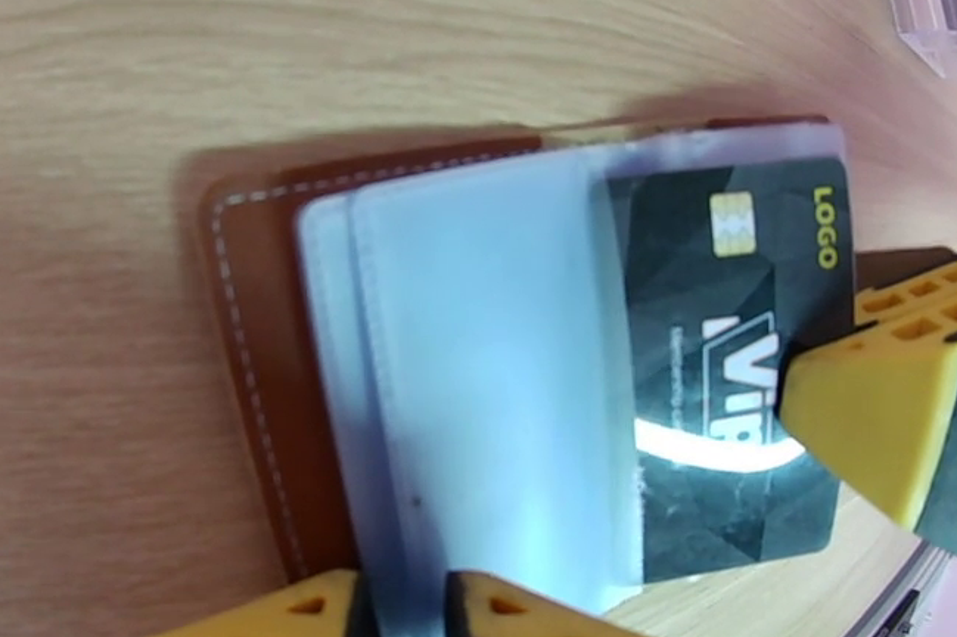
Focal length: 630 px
Give me the range from the camera to the dark credit card located at (x=735, y=252). [inches] -> Approx. 4.0 inches
How close are the fingertips to the brown wallet located at (x=248, y=208), distance-wise in inches? -> Approx. 2.5 inches
Should the end effector go left or right so it's aligned with the dark credit card located at (x=735, y=252)? -> Right
In the wrist cam, what up/down offset separates the end effector's pointing axis from the dark credit card located at (x=735, y=252) in inches? -> 1.7 inches up
